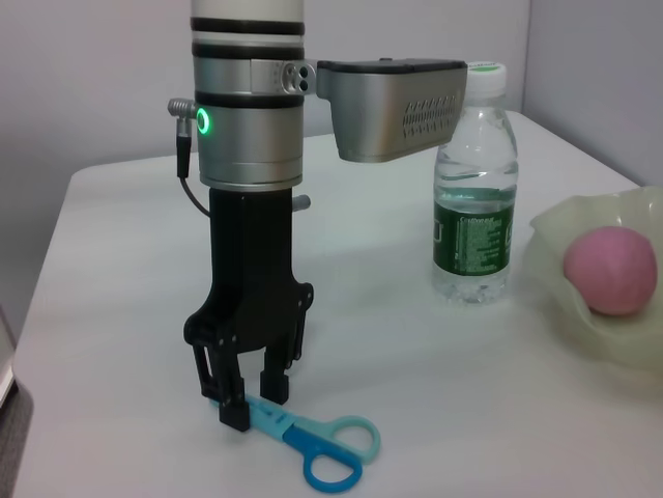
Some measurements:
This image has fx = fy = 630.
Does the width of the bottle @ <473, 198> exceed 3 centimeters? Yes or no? yes
